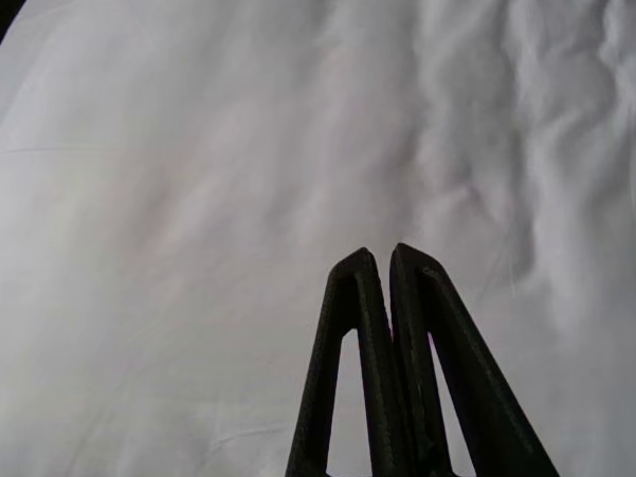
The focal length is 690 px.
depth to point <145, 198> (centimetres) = 37.4
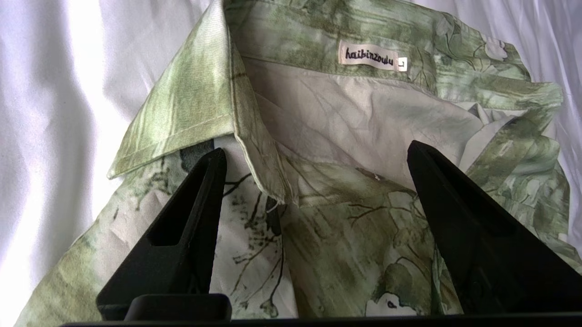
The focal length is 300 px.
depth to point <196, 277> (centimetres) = 9.2
